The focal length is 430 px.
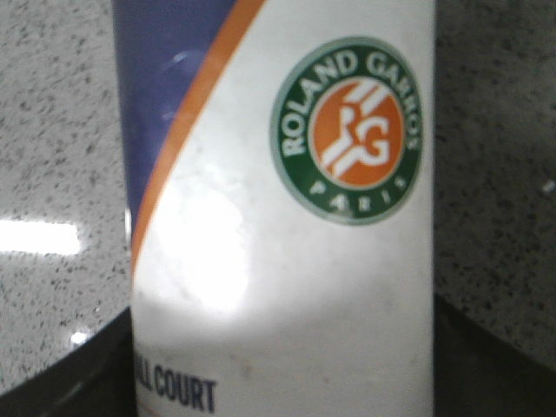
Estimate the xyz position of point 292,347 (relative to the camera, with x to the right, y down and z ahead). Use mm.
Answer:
(3, 24, 70)

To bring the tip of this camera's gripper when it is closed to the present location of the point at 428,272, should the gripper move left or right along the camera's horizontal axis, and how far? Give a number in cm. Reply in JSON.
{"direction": "right", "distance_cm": 2.6}

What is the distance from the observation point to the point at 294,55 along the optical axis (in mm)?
67

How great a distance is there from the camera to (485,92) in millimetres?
128

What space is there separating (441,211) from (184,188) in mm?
95

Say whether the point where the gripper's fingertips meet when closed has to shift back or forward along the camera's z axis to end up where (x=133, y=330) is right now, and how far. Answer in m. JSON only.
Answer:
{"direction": "back", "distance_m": 0.031}

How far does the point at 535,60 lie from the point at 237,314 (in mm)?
113

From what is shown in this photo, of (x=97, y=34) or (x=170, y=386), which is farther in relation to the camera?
(x=97, y=34)

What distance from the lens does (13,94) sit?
0.186 m

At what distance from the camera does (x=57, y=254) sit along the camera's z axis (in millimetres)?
188

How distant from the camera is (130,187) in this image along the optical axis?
79 millimetres

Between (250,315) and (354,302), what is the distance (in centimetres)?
1.7

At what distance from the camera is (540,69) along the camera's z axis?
0.123 metres

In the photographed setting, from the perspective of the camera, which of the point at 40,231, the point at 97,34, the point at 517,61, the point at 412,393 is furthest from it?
the point at 40,231

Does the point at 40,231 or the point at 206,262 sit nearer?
the point at 206,262

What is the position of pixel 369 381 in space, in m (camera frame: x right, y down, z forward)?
(0.016, 0.030, 0.072)

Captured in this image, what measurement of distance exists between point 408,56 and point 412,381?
0.053 m

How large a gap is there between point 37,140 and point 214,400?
157mm

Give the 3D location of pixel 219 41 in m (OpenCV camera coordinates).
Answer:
(-0.009, -0.024, 0.067)

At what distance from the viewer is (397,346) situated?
0.076 m

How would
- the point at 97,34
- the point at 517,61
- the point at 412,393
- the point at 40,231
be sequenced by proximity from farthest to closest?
the point at 40,231
the point at 97,34
the point at 517,61
the point at 412,393

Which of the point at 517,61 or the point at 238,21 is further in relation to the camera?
the point at 517,61

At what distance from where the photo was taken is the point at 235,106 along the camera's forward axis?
6.8cm

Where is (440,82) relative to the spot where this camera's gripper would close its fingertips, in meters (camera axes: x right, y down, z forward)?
(0.047, -0.068, 0.015)

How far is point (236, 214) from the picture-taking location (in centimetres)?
7.0

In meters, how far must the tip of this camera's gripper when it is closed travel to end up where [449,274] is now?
0.057

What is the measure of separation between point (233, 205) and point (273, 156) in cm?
1.0
